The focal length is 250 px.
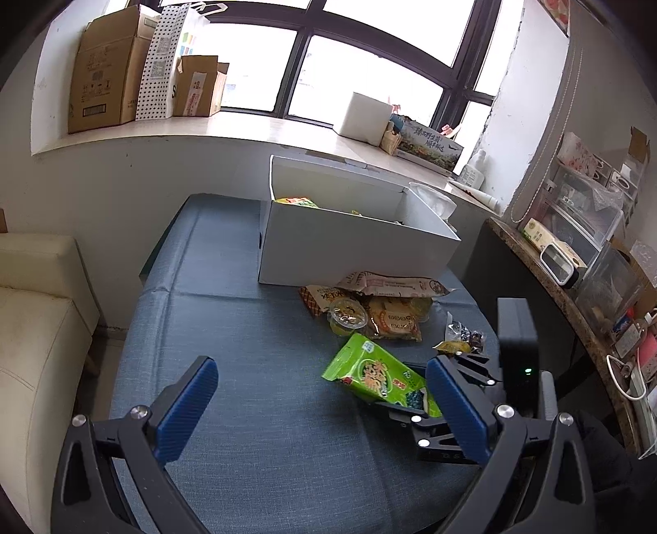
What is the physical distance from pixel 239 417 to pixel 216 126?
24.63 inches

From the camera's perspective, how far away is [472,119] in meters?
0.813

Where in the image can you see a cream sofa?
(37, 329)

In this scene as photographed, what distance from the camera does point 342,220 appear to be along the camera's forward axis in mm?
288

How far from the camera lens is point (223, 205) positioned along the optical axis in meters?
0.467

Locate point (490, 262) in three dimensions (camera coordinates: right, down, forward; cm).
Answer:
(66.0, -8.7, 84.2)

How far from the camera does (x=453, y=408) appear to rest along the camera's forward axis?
8.2 cm

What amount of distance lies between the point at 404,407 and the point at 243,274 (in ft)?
0.854

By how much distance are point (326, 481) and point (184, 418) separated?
168 mm

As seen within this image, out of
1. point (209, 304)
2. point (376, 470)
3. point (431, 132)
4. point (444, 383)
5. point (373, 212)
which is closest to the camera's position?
point (444, 383)

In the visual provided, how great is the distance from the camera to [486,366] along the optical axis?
0.218m

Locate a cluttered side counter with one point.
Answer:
(575, 263)

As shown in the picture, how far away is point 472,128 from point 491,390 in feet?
3.717

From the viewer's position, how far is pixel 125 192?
16.41 inches

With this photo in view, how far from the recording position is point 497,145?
0.677 meters

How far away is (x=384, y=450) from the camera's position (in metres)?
0.208

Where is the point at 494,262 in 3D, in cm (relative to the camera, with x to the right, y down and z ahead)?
(68.2, -9.0, 84.7)

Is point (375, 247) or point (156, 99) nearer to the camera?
point (375, 247)

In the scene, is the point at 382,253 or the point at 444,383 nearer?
the point at 444,383

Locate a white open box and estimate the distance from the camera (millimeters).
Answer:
(353, 242), 313 millimeters
